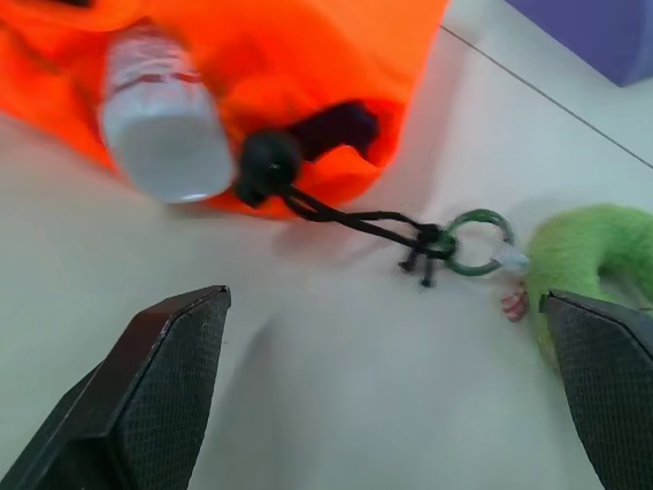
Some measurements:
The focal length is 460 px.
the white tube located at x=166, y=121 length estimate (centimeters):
5
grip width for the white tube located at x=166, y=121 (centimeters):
3
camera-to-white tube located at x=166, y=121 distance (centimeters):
11
